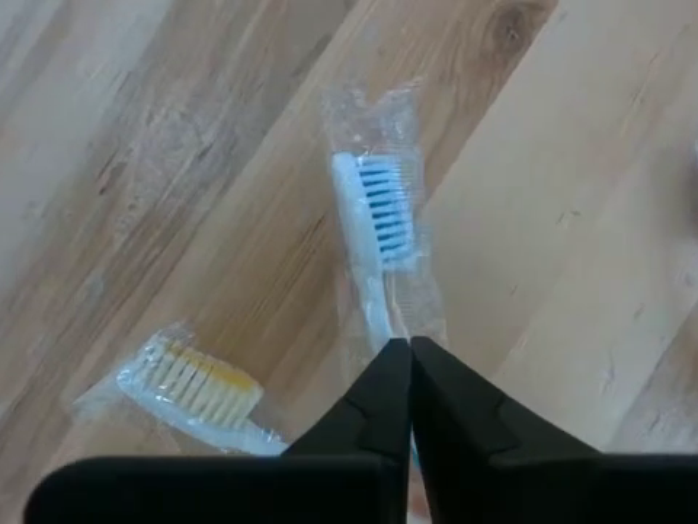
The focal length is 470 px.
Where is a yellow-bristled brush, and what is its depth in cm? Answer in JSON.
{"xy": [198, 382], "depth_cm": 11.2}
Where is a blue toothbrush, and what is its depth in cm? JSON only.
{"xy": [377, 249], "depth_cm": 11.6}
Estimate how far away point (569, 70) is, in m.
0.134
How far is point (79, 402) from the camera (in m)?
0.119
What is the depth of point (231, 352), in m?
0.124
